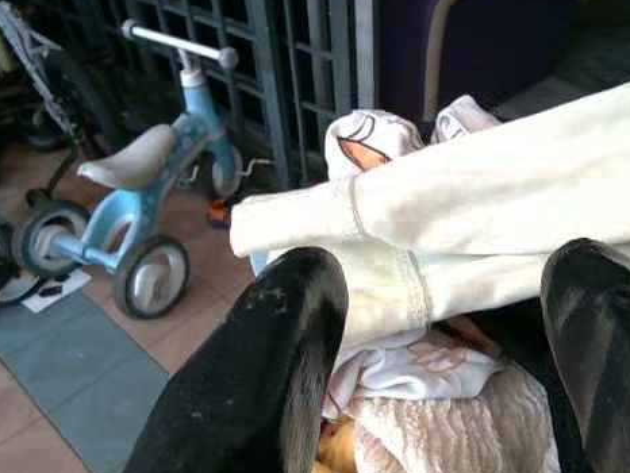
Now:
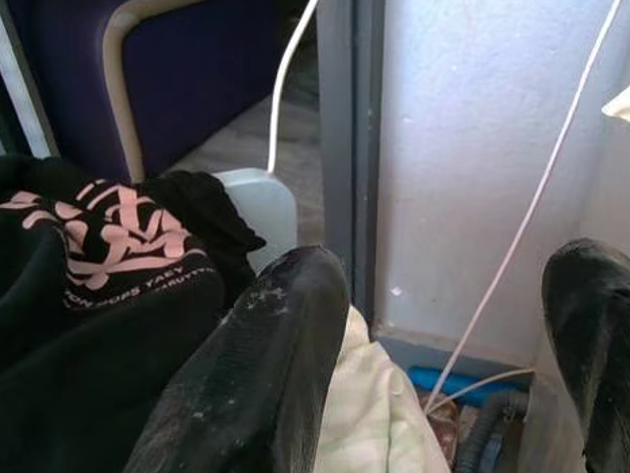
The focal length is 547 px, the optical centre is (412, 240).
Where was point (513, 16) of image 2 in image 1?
out of view
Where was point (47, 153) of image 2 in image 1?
[372, 102]
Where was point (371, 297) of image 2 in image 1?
out of view
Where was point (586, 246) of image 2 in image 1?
on the gripper
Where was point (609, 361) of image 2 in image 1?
on the gripper
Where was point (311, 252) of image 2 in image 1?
on the gripper
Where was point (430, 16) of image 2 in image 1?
out of view
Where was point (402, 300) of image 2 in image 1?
out of view
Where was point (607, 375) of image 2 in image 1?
on the gripper
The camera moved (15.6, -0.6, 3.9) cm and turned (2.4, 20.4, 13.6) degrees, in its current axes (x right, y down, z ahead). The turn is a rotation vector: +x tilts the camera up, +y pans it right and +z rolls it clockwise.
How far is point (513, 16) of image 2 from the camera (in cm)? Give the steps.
Match in image 1: out of view, so can't triangulate
Depth by eye ≈ 70.3 cm
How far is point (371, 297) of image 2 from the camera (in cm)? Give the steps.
Match in image 1: out of view, so can't triangulate
Depth by eye ≈ 95.7 cm
